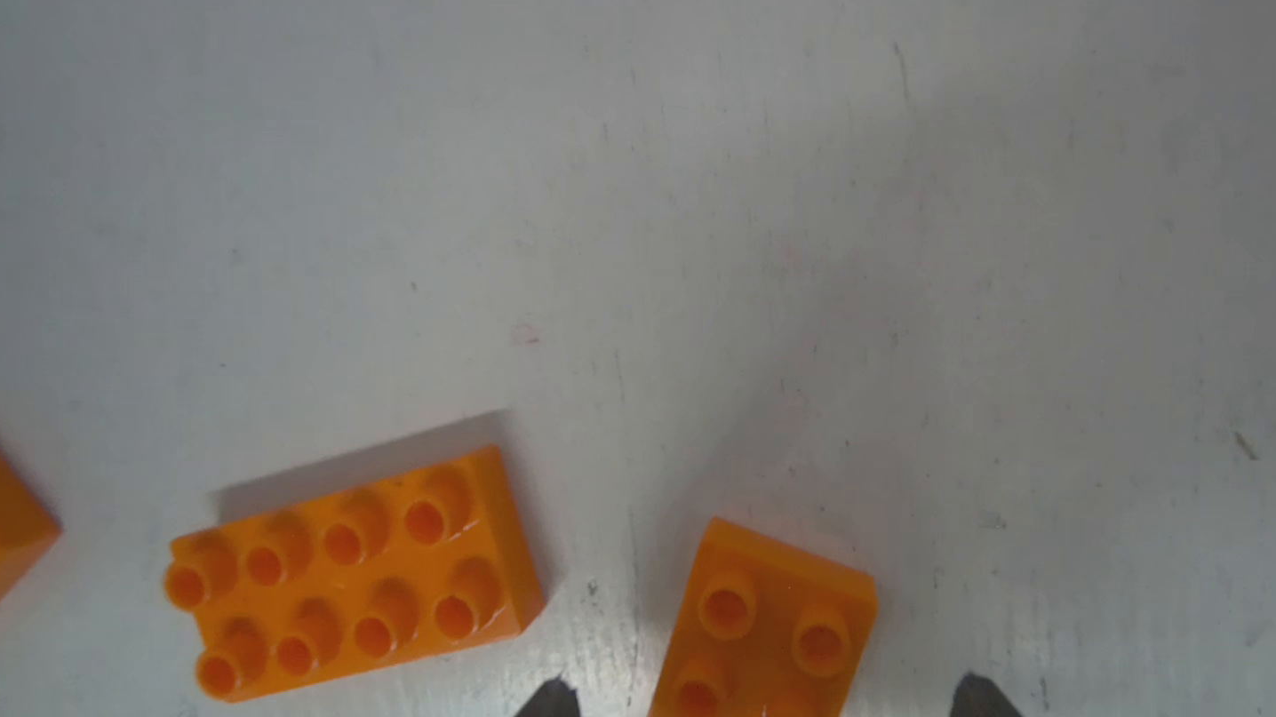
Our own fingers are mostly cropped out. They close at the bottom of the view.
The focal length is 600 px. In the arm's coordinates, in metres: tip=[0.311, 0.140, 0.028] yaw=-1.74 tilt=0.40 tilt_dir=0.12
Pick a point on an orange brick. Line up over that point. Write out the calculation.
Orange brick: pixel (745, 702)
Where the gripper would land: (733, 690)
Gap right in the image ≈ 0.001 m
Gap up in the image ≈ -0.002 m
Image right, in the arm's axes = (cos(yaw), sin(yaw)) = (cos(-1.74), sin(-1.74)) = (-0.168, -0.986)
Image up, in the arm's axes = (-sin(yaw), cos(yaw)) = (0.986, -0.168)
Move = gap right * image right + gap up * image up = 0.001 * (-0.168, -0.986) + (-0.002) * (0.986, -0.168) = (-0.002, -0.001) m
Target = tip + move = (0.311, 0.140) + (-0.002, -0.001) = (0.309, 0.139) m
Length of the move = sqrt((-0.002)^2 + (-0.001)^2) = 0.002 m
Lined up to begin with (within 0.02 m)? 0.002 < 0.02, so yes
